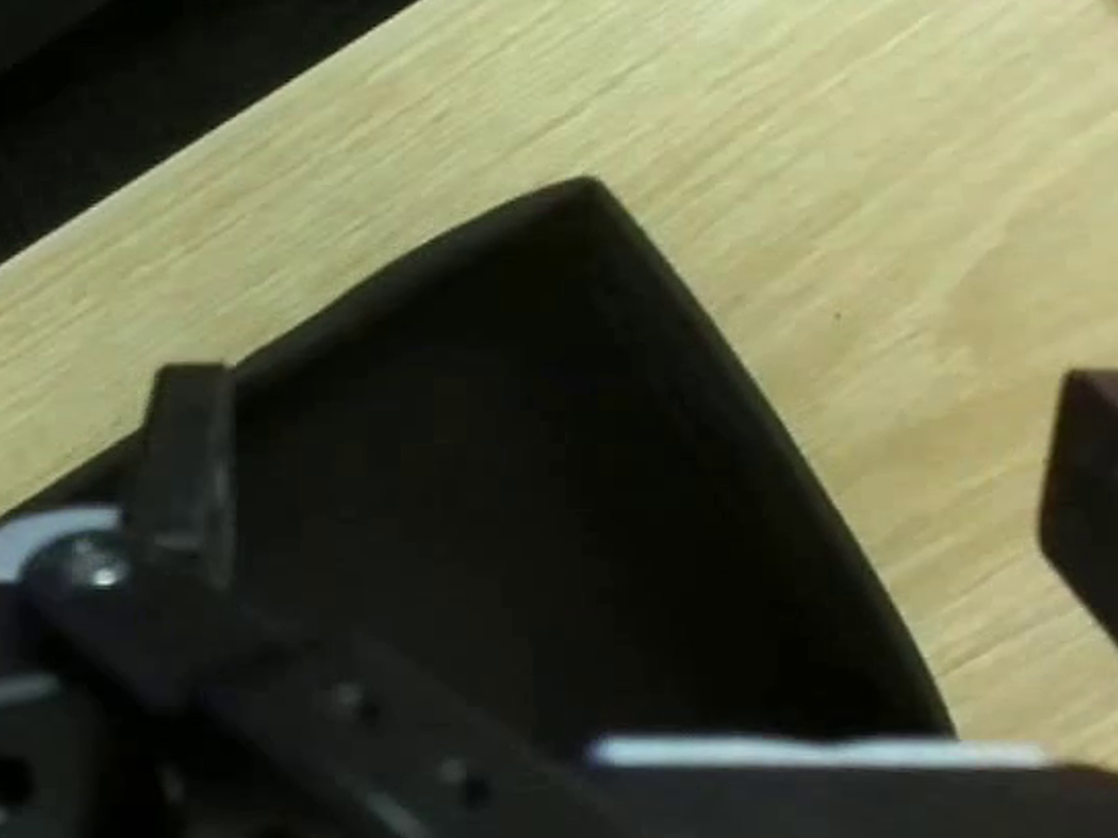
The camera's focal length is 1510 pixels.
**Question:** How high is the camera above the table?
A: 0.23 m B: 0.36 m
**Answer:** B

